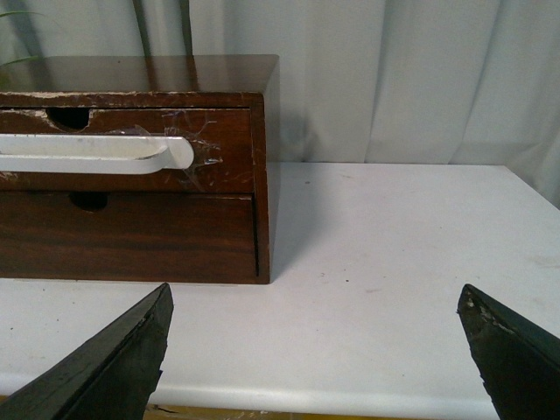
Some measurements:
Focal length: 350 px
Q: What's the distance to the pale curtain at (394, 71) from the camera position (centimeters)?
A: 56.9cm
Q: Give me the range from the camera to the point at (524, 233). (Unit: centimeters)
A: 49.1cm
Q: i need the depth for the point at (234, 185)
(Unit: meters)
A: 0.328m
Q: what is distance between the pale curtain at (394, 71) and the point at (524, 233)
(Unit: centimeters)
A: 31.7cm
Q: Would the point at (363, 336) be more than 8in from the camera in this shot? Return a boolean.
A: true
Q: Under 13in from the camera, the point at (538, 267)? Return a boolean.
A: false
